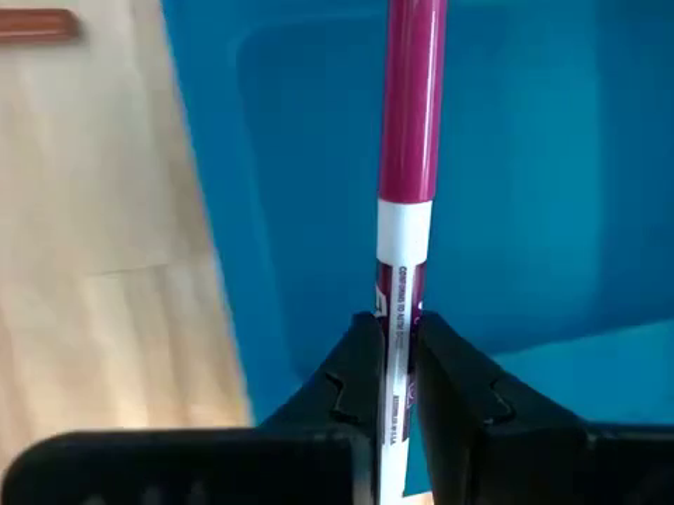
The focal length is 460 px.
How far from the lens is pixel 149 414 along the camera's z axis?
21.2 cm

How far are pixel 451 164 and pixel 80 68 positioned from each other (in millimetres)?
155

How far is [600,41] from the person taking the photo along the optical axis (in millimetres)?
197

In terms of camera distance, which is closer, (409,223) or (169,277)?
(409,223)

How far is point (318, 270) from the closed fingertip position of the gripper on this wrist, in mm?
101

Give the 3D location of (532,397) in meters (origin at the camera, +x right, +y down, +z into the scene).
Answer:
(0.029, 0.021, 0.065)

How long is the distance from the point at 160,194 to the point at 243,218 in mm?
35

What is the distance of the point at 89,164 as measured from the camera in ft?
0.61

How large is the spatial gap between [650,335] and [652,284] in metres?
0.03

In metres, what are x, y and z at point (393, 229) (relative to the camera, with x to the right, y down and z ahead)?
(0.011, -0.004, 0.086)

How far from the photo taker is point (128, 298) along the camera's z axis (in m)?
0.20

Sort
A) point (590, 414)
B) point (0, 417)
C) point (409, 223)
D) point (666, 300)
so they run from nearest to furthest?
point (409, 223)
point (590, 414)
point (0, 417)
point (666, 300)

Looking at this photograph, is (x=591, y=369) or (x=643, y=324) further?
(x=643, y=324)

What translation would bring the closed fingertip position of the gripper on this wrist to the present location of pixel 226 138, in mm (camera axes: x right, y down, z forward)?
(-60, -65, 79)

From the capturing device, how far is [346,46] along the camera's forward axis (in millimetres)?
185

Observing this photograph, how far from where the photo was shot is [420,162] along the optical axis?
8.2 centimetres

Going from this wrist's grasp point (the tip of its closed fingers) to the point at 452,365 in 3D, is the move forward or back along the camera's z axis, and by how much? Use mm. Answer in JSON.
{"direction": "back", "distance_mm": 32}

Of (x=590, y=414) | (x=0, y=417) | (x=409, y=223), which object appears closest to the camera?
(x=409, y=223)

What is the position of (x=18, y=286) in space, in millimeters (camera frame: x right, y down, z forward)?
(-131, 14, 193)

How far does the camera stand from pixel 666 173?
21.5cm

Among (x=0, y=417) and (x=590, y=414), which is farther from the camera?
(x=0, y=417)

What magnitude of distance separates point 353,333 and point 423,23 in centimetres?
5.8

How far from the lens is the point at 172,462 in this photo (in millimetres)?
37

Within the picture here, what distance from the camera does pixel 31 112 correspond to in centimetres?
17.9

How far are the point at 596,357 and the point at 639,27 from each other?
154 millimetres

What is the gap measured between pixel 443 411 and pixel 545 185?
168mm

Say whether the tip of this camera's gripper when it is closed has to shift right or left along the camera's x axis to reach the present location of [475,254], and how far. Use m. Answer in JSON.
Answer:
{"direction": "right", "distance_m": 0.050}
